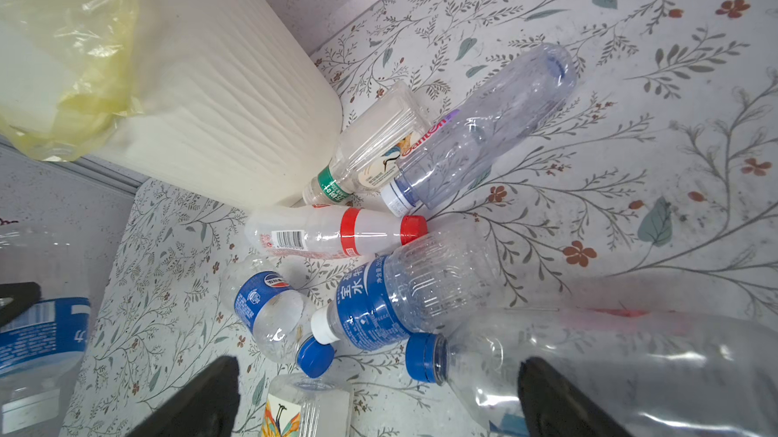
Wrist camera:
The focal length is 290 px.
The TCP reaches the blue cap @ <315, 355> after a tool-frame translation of 5.6 cm left, 13.7 cm down and 11.4 cm forward.
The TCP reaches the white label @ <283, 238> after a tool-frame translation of 10.0 cm left, 7.8 cm down and 20.0 cm forward.
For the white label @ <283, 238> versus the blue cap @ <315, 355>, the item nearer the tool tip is the blue cap.
